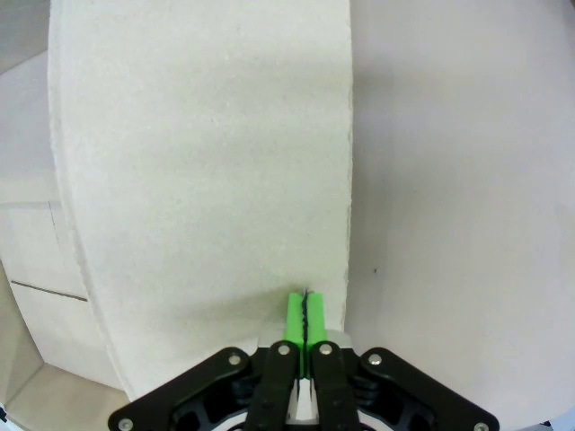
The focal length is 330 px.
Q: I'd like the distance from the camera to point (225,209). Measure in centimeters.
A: 12.3 cm.
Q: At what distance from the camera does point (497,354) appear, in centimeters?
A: 22.5 cm.
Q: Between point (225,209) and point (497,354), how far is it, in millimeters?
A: 262 mm.
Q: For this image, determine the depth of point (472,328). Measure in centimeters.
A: 21.8 cm.
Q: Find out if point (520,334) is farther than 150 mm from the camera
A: Yep.
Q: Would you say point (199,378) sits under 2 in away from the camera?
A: Nope.
